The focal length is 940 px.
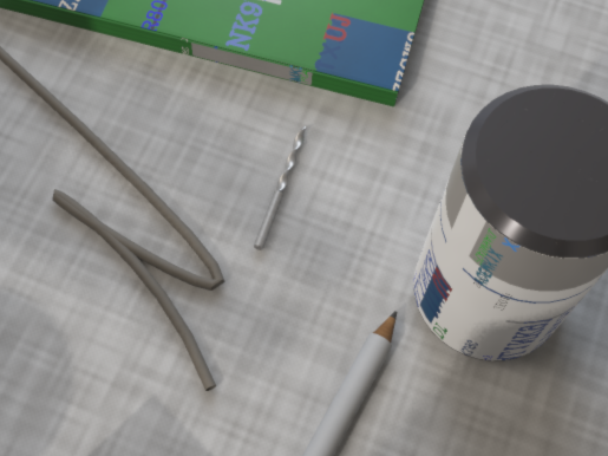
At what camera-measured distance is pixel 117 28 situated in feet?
1.544

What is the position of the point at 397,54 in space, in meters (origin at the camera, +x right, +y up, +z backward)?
(0.046, 0.085, -0.464)

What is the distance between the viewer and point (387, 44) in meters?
0.466

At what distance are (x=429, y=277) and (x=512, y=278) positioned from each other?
0.062 m

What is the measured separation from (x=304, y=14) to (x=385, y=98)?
6.0 cm

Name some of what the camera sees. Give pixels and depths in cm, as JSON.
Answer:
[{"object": "marker", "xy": [341, 412], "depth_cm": 39.0}]

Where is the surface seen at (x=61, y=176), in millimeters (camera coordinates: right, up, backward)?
(-115, 24, -443)

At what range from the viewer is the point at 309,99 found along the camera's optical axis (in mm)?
466

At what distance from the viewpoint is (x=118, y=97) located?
0.463 m

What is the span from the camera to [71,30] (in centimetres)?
47.9

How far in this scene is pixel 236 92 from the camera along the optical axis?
0.466 meters

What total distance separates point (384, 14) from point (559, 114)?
0.562ft

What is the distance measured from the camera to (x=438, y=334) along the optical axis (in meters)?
0.409

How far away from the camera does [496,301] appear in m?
0.351
